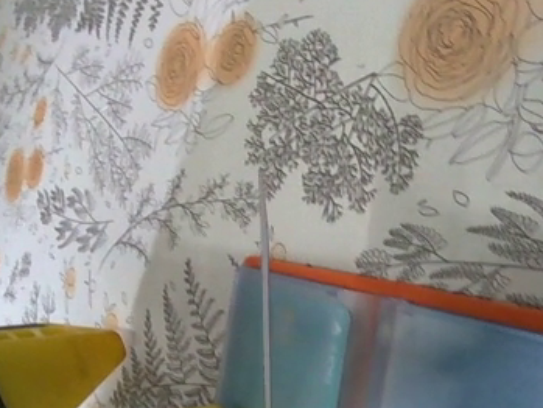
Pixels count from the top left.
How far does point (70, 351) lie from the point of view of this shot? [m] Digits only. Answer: 0.264
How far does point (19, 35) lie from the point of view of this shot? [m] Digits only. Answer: 0.477
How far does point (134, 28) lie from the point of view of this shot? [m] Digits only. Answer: 0.325
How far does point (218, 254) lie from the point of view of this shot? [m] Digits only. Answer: 0.240
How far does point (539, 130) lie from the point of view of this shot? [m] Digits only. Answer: 0.150
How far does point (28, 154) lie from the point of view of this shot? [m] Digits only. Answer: 0.423
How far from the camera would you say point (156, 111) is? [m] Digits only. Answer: 0.293
